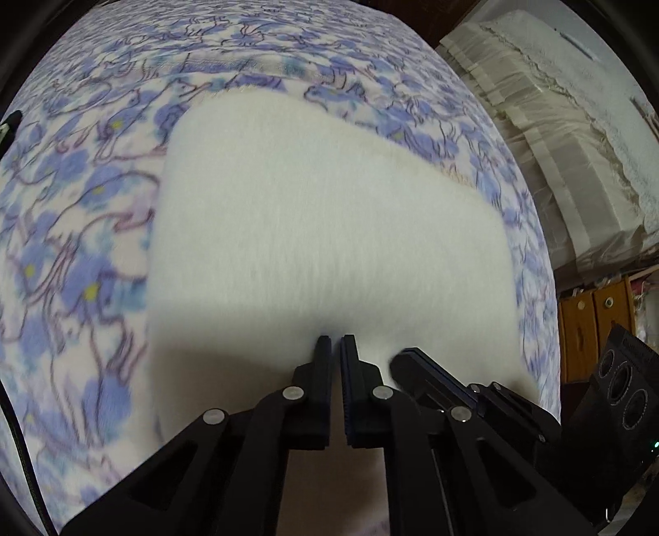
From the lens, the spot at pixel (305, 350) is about 12.6 cm away.
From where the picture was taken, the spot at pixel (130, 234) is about 13.4 cm away.
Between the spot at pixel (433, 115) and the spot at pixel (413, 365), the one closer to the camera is the spot at pixel (413, 365).
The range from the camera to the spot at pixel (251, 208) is 13.2 cm.
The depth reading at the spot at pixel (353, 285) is 14.1 cm.
